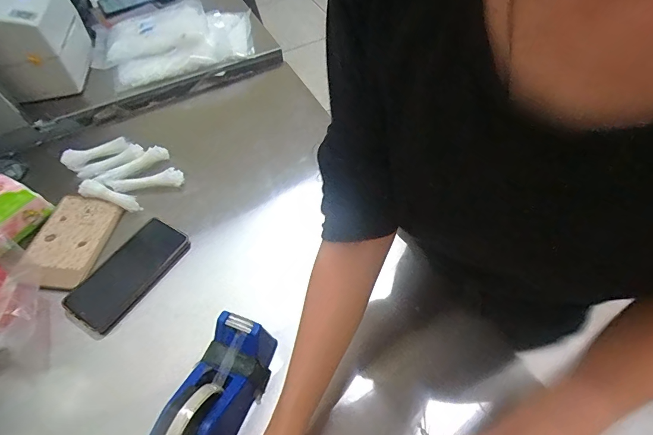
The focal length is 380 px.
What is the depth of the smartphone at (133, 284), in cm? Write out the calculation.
Opposite edges: (172, 227), (77, 325)
Physical size across the view ≈ 19.5 cm
Size in the image = √((172 - 77)² + (325 - 227)²) = 136 px
Depth = focal length × physical size / size in the image = 380 × 19.5 / 136 = 54.5 cm
